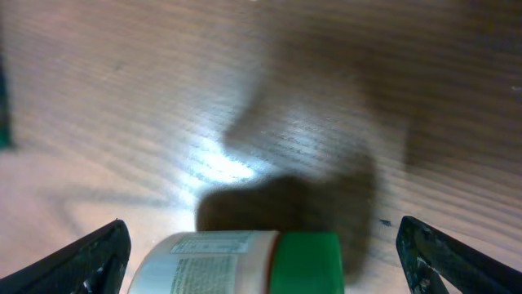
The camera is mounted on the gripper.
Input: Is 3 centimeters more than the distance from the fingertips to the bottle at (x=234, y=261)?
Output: Yes
